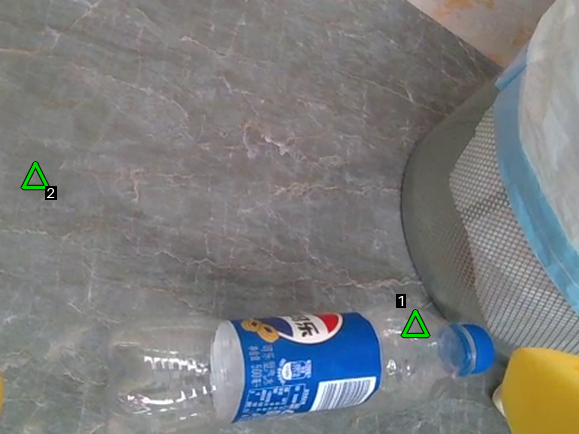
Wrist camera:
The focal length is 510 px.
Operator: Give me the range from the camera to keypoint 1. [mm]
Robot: approx. 334mm
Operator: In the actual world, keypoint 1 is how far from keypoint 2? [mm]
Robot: approx. 252mm
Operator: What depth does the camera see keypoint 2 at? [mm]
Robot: approx. 290mm
